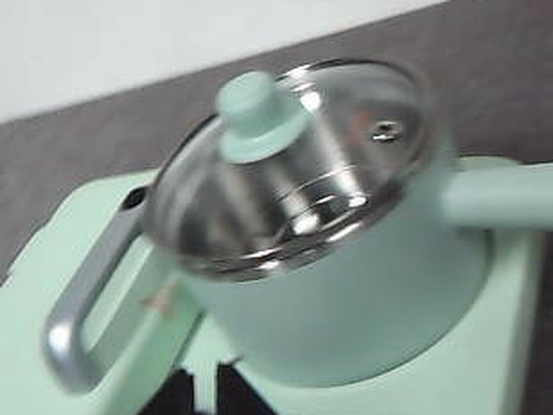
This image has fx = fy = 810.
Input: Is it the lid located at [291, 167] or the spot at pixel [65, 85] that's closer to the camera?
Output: the lid located at [291, 167]
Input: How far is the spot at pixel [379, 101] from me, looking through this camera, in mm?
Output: 420 millimeters
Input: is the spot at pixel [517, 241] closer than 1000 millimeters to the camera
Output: yes
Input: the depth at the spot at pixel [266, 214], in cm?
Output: 42.2 centimeters
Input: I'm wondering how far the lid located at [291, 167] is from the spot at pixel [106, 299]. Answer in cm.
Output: 13.2 centimeters
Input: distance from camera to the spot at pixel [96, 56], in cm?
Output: 97.4 centimeters
